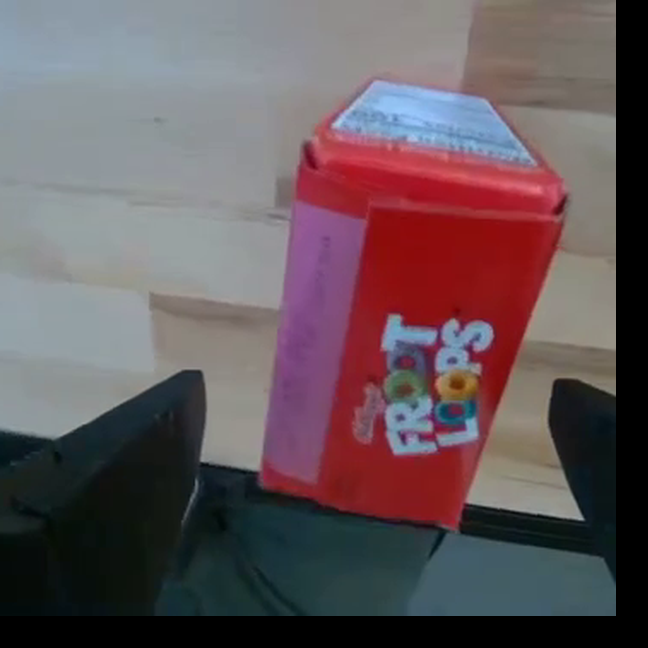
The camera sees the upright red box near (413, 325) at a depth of 3.6 in.
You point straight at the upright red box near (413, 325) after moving 0.1 in to the right and 0.8 in up.
